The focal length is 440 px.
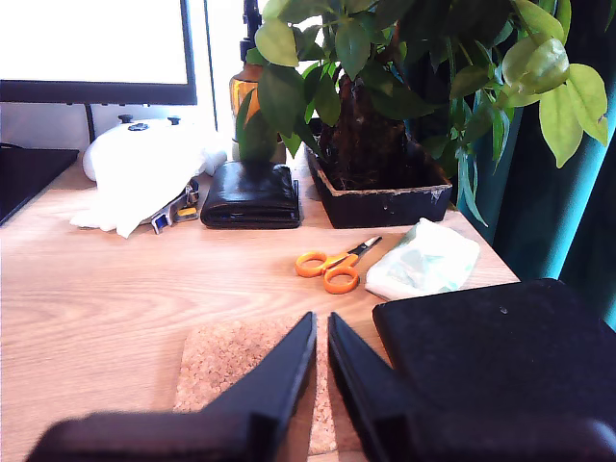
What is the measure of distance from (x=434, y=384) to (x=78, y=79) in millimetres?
367

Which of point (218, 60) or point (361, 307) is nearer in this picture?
point (361, 307)

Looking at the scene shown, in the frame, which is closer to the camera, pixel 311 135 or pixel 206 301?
pixel 206 301

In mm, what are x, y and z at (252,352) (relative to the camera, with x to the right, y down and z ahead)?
(-39, 77, 277)

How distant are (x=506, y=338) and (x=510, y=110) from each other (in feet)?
0.675

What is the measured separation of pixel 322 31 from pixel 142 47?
0.491 ft

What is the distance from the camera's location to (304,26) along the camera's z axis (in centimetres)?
35.5

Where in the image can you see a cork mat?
[237, 371]

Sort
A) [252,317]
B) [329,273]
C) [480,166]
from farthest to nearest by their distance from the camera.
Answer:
[480,166] → [329,273] → [252,317]

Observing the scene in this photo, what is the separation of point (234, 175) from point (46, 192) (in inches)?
8.09

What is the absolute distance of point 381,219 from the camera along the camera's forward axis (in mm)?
420

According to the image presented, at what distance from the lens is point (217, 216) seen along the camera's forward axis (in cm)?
41.4

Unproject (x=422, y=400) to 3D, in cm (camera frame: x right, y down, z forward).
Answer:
(2.0, 3.2, 8.3)

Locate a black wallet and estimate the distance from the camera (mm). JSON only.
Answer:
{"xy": [252, 195], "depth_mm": 422}

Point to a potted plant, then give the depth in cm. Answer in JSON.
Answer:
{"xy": [381, 125], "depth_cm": 44.7}

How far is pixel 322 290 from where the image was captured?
0.339 m

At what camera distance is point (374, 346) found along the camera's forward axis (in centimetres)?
29.1

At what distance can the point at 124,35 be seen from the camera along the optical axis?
359 millimetres

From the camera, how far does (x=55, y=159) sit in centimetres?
53.0

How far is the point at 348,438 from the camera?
9.3 cm
